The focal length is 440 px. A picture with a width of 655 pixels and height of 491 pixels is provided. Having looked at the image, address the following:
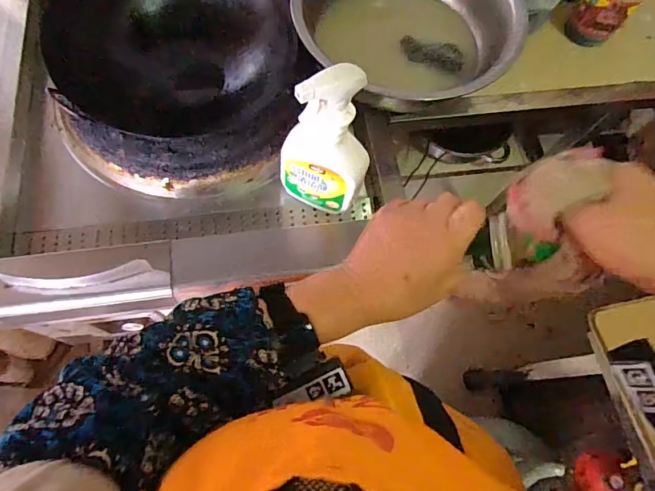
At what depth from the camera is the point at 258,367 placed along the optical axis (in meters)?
0.32

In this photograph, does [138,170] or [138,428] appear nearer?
[138,428]

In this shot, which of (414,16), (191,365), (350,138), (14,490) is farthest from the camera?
(414,16)

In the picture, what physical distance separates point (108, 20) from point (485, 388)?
1.27 meters

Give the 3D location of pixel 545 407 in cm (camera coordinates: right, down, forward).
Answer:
(58.2, 43.2, 124.0)

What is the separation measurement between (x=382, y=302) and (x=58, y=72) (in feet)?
1.95

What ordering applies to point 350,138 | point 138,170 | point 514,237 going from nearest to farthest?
point 514,237
point 350,138
point 138,170

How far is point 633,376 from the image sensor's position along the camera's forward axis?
32.4 cm

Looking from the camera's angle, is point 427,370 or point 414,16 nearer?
point 414,16

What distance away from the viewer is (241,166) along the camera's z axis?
2.281 feet

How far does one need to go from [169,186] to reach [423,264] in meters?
0.47

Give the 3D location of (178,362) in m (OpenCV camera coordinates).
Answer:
(-0.104, 0.081, 0.306)

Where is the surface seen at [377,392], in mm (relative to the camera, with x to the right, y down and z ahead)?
(39, 117, 359)

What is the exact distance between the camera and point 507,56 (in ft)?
2.24

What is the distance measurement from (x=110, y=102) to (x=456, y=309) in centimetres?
107.2

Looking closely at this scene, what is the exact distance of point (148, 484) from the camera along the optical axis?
258mm

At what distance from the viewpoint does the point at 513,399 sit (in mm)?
1274

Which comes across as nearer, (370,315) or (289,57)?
(370,315)

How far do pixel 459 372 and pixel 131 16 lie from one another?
1.20 metres

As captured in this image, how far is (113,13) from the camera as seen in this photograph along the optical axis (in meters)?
0.65

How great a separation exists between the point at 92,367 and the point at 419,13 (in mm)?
798

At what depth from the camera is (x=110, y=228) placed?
67.1 centimetres

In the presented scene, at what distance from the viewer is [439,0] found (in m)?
0.78
